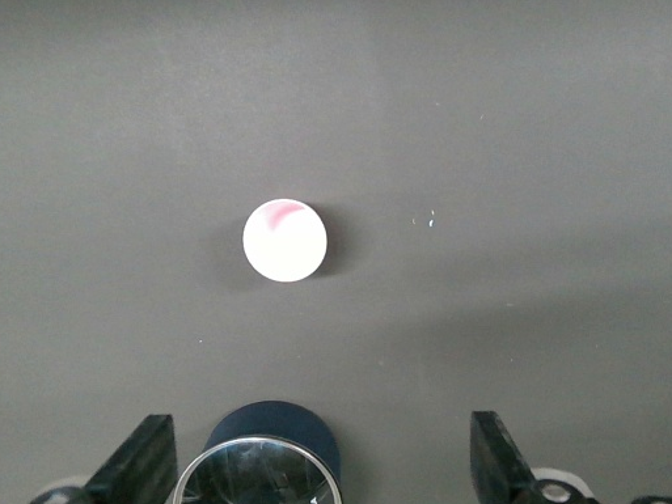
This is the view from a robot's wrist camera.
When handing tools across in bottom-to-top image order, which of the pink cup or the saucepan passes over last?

The pink cup

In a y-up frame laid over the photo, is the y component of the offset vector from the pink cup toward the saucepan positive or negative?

Negative

